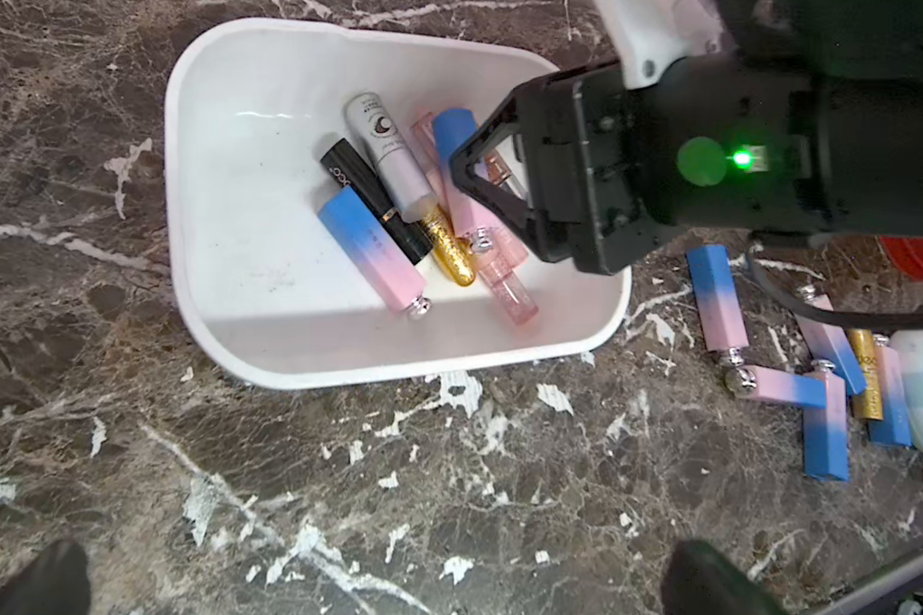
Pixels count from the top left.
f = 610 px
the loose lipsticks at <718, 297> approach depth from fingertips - 29.7 centimetres
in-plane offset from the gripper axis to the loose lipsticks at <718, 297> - right by 24.1 centimetres / down by 14.6 centimetres
